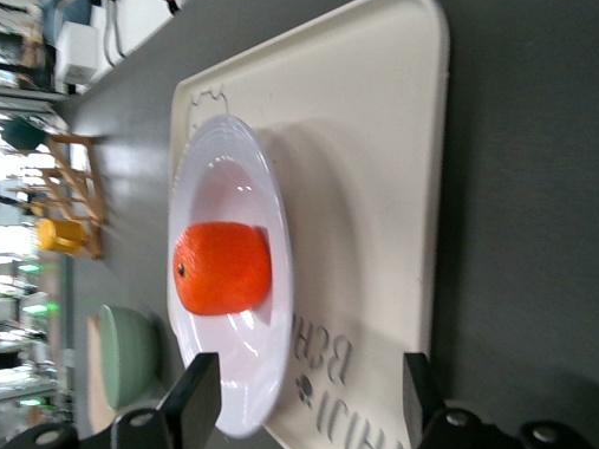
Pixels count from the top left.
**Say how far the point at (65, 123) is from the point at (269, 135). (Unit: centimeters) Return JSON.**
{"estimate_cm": 130.5}

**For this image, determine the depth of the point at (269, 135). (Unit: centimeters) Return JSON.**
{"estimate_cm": 33.3}

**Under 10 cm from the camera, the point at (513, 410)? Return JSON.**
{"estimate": false}

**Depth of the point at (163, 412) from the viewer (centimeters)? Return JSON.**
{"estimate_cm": 12.2}

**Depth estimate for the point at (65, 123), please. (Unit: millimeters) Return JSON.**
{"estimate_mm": 1418}

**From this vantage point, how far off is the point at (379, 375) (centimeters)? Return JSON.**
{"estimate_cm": 23.1}

